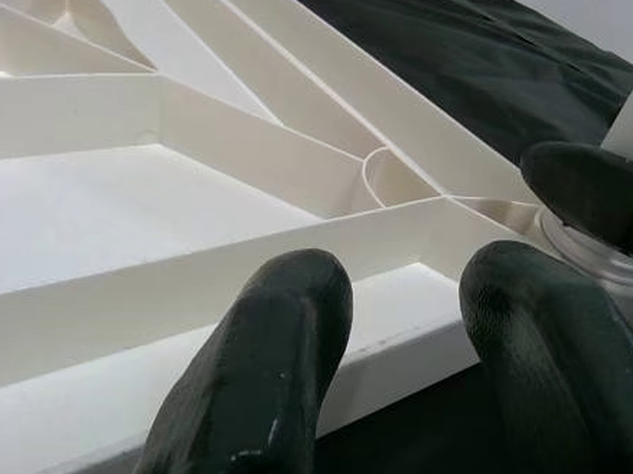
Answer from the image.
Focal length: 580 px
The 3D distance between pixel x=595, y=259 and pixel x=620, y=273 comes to 0.3in.
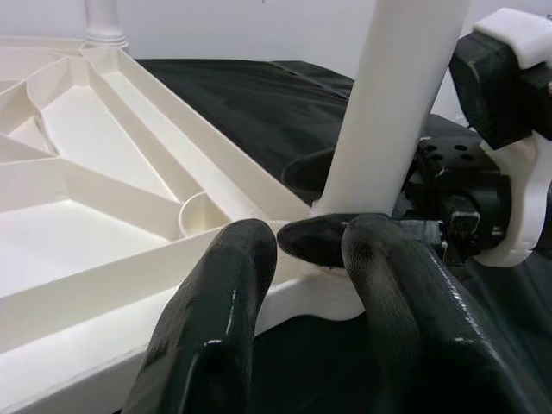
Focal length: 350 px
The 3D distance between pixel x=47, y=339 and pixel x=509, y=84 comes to 7.7in.
